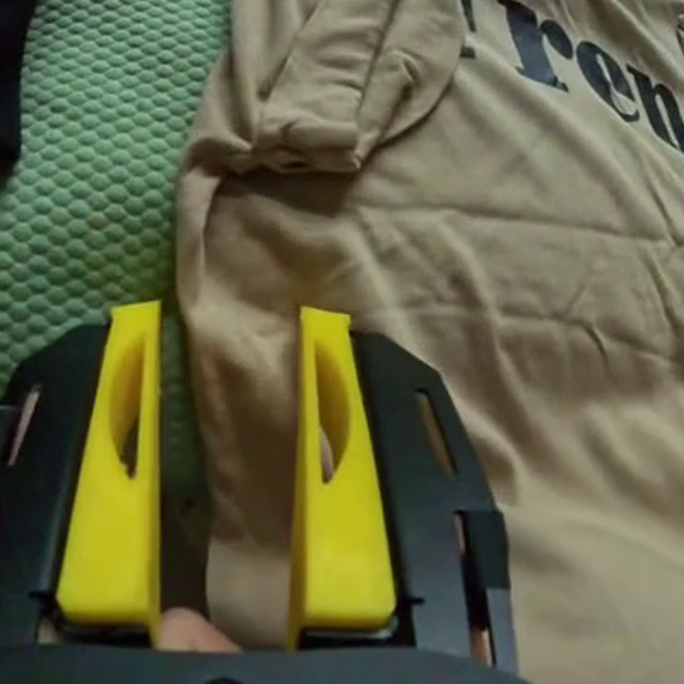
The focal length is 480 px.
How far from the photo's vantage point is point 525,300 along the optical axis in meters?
0.20

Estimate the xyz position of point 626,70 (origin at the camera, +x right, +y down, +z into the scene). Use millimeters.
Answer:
(201, -176, 271)

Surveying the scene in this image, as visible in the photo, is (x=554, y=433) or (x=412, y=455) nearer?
(x=412, y=455)

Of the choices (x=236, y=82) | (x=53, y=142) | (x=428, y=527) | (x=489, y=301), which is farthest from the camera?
(x=489, y=301)

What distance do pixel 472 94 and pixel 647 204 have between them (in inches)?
4.74

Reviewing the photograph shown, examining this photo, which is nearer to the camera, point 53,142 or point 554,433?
point 53,142

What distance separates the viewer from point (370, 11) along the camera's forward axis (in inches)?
7.59

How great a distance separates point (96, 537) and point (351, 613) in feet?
0.13

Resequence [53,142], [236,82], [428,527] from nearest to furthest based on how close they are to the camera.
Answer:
[428,527] → [53,142] → [236,82]

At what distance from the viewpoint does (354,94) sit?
182 millimetres

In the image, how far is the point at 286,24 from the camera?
17.9cm

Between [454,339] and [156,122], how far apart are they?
14.4 cm

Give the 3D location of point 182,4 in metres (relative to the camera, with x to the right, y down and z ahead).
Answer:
(-0.063, -0.149, 0.172)

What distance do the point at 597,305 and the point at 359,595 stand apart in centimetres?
20.0

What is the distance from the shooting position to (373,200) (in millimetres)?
185

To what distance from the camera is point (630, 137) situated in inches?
9.82

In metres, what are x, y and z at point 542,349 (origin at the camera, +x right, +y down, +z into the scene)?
(0.089, 0.003, 0.208)

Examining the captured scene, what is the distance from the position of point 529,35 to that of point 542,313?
162 millimetres

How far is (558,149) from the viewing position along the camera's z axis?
222 mm

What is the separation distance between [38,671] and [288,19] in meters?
0.23

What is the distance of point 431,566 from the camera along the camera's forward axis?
0.238 feet

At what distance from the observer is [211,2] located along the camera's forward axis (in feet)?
0.58

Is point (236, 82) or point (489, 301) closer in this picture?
point (236, 82)
